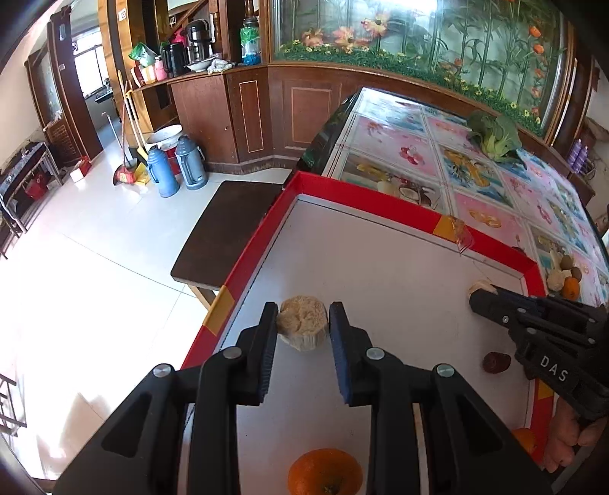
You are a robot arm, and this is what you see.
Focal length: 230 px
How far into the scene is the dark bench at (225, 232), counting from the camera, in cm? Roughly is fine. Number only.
55
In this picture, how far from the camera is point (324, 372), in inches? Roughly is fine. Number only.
5
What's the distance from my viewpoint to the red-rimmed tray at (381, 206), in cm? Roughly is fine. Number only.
18
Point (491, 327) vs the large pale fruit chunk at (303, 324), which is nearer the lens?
large pale fruit chunk at (303, 324)
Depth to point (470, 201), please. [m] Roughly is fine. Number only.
0.23
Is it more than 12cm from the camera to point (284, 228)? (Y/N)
Y
